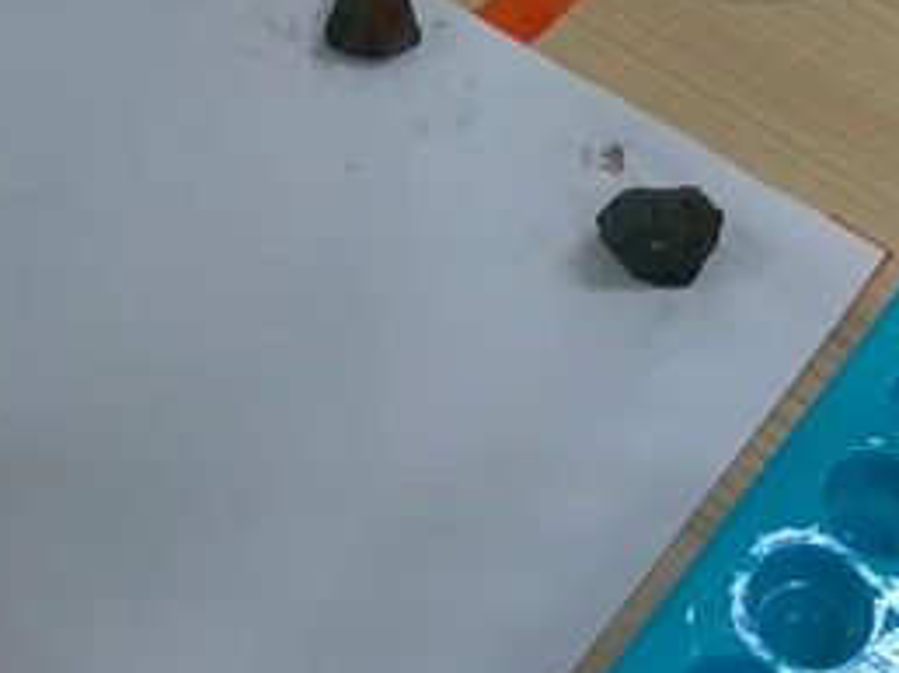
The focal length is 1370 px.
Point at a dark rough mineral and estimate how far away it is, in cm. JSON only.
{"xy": [663, 231], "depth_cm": 33.3}
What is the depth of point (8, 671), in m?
0.276
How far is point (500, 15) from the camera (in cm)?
39.5
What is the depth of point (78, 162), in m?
0.358
